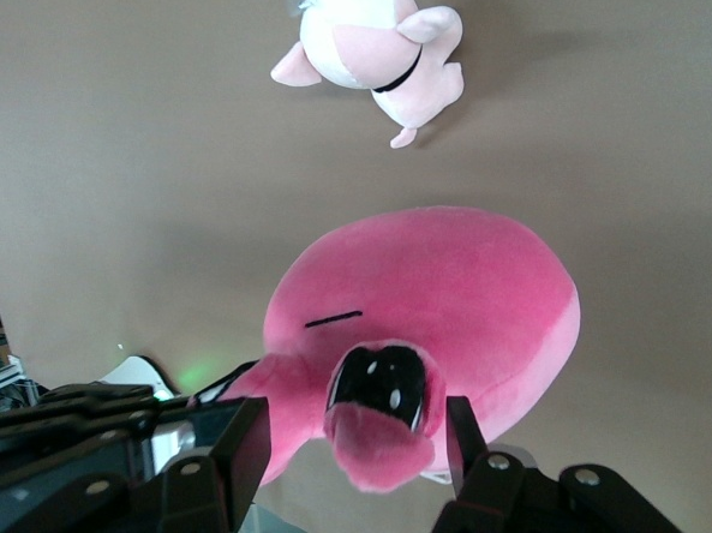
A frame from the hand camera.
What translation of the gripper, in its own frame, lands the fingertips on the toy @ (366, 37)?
0.3 cm to the left, 20.4 cm up and 23.7 cm forward
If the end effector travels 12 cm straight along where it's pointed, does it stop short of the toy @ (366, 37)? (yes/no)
yes
